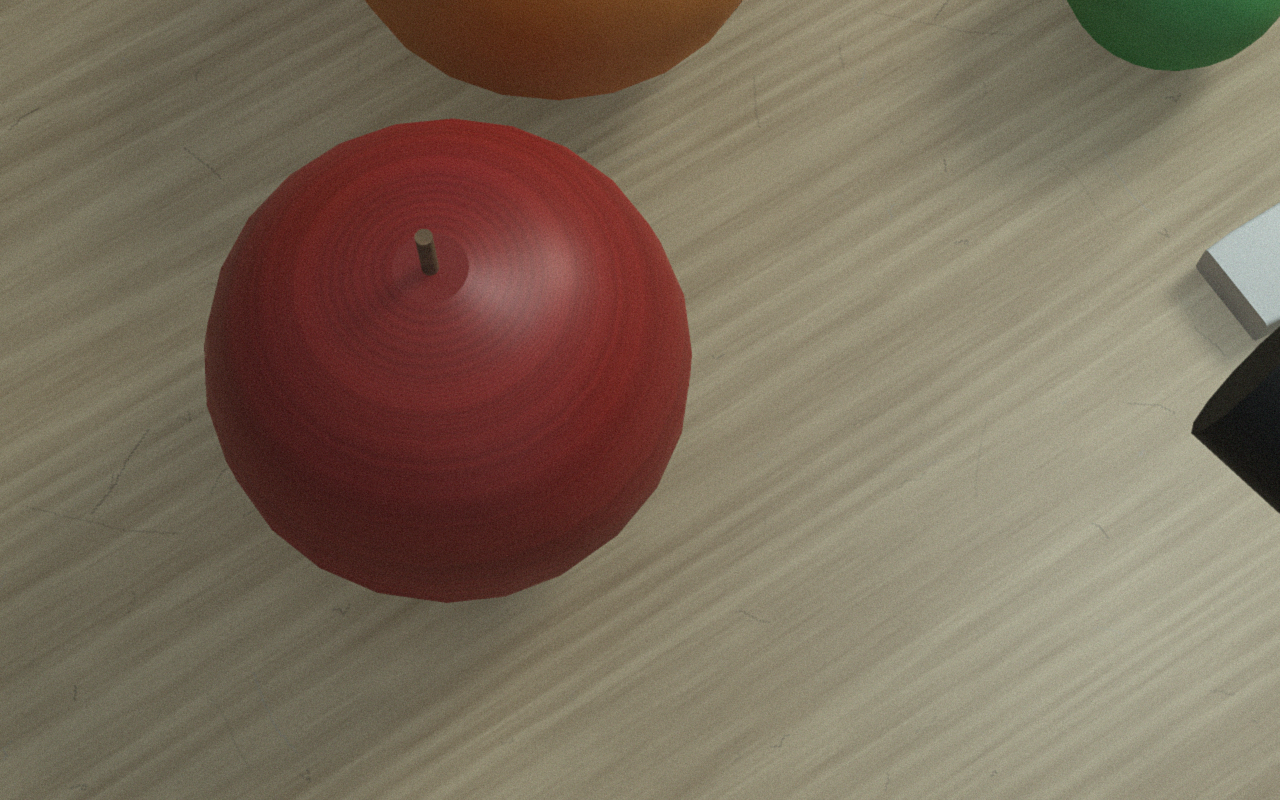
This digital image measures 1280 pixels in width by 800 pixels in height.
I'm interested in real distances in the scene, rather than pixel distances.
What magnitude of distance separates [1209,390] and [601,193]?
0.122 m

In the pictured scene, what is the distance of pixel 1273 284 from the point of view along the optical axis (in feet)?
1.172

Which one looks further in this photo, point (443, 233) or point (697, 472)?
point (697, 472)

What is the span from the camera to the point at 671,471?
35.3 cm

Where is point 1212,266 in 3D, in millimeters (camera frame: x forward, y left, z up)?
(361, -102, 24)

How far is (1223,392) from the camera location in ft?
0.791

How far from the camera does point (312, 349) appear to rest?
0.289 m

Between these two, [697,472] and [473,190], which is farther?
[697,472]

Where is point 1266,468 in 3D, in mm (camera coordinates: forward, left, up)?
(230, -71, -8)

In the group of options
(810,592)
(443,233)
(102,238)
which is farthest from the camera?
(102,238)

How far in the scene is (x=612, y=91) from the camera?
13.89 inches

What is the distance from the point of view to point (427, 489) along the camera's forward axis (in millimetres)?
289

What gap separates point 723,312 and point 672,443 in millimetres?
54

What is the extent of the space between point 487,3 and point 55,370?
0.340 ft

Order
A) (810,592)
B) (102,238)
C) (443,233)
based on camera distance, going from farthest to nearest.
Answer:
(102,238)
(810,592)
(443,233)

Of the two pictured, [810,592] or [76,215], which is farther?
[76,215]

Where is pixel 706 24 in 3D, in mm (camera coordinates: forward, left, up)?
(345, -11, 64)

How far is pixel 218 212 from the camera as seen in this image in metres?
0.370

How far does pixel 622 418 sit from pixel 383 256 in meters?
0.042

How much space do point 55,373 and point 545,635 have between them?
100 mm

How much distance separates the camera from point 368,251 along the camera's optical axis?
29.1 cm

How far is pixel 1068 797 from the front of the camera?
333 mm

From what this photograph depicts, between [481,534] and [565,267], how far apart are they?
0.041 metres
